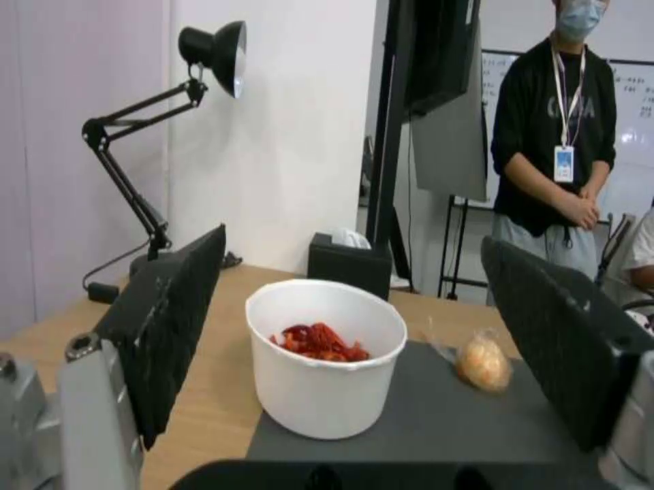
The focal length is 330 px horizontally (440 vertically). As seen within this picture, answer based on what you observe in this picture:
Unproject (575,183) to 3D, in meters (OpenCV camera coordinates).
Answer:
(1.075, -0.190, 1.418)

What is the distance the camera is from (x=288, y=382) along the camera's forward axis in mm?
394

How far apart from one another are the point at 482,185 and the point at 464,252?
124.9 cm

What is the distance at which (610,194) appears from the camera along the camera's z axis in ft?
9.105

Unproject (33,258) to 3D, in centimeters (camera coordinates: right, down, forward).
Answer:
(-88.4, 3.8, 98.4)

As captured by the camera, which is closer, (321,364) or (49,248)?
(321,364)

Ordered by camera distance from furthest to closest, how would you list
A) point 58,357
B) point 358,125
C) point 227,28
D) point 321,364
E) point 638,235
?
point 638,235 > point 358,125 > point 227,28 > point 58,357 > point 321,364

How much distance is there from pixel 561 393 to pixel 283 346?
1.591 feet

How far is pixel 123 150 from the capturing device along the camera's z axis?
89.6cm

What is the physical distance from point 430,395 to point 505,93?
1.321 metres

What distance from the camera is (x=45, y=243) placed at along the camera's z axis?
3.193 ft

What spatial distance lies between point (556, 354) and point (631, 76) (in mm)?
3610

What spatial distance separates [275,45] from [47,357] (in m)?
0.688

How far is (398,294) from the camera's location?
873 mm

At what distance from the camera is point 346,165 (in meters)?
0.875

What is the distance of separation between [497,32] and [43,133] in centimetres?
297.4

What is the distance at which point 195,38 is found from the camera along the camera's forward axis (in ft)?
2.344

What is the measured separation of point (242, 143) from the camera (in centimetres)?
89.6

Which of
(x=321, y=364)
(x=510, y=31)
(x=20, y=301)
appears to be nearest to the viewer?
(x=321, y=364)

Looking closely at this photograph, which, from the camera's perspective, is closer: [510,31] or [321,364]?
[321,364]

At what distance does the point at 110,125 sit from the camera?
74.1 centimetres

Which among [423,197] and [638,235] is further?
[423,197]

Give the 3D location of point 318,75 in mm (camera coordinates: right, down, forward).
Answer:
(-22, -323, 850)
